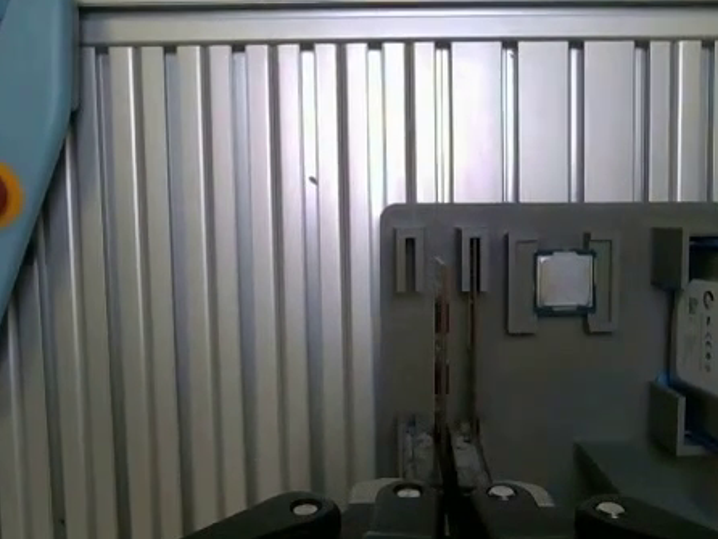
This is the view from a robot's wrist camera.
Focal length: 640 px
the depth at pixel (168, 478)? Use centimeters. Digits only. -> 39.2
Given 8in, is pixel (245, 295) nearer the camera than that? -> No
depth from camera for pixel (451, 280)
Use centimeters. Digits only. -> 36.7
